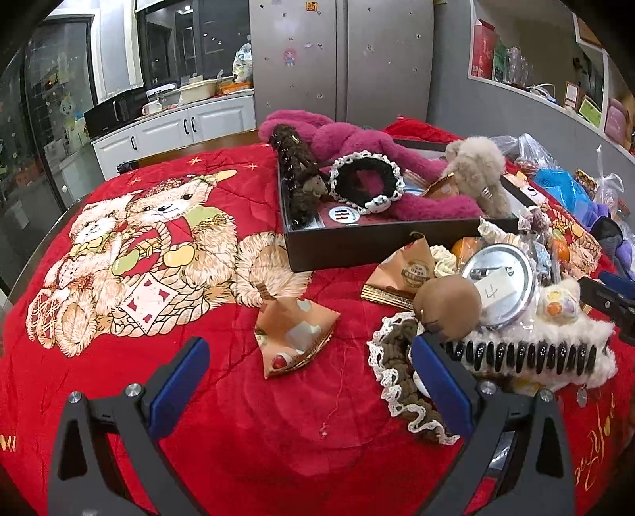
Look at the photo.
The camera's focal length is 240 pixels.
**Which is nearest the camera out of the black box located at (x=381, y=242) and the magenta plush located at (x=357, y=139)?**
the black box

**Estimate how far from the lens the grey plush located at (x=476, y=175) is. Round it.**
20 centimeters

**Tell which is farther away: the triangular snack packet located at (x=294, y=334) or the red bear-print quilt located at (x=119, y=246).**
the red bear-print quilt

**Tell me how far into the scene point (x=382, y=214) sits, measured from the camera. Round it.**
22 centimeters

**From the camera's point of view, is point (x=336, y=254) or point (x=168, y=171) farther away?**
point (x=168, y=171)

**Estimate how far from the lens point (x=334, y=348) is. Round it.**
14 centimeters

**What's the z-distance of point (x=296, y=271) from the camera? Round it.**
18 centimeters

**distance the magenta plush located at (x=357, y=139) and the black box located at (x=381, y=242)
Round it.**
13 centimeters

